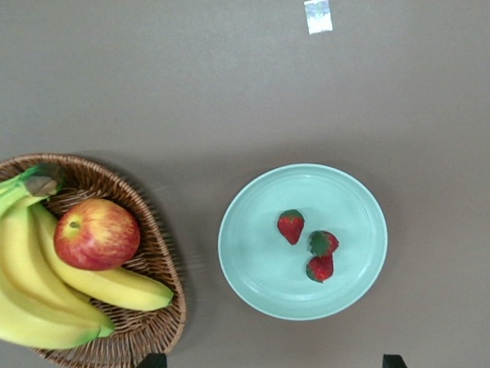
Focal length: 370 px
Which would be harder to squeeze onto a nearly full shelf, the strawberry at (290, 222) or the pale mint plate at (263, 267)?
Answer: the pale mint plate
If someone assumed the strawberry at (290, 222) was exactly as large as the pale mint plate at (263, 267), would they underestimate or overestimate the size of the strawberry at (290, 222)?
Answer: overestimate
